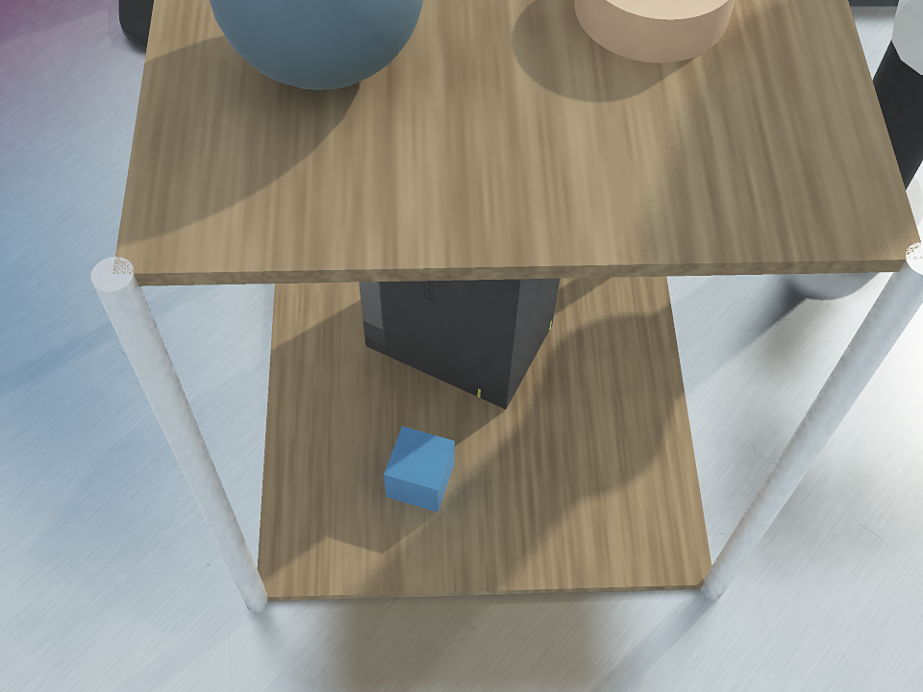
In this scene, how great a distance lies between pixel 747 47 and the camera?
377mm

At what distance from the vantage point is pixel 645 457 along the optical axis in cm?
62.4

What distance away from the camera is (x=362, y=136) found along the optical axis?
1.159ft

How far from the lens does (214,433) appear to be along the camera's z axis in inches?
24.98

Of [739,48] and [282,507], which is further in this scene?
[282,507]

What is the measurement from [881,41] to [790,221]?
21.26 inches

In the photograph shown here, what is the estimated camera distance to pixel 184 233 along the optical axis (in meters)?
0.33

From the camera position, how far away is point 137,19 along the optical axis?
2.588ft

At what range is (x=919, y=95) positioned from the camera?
59.1 cm

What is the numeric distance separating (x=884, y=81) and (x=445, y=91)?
341mm

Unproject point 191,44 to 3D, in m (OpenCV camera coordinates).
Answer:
(-0.090, -0.101, 0.373)

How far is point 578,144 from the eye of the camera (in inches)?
13.91

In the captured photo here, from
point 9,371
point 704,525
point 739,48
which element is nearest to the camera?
point 739,48

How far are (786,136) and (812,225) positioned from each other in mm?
35

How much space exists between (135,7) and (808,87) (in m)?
0.57

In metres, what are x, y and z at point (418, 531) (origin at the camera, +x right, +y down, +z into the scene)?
(-0.023, 0.100, 0.599)

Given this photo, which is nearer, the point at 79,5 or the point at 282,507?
the point at 282,507
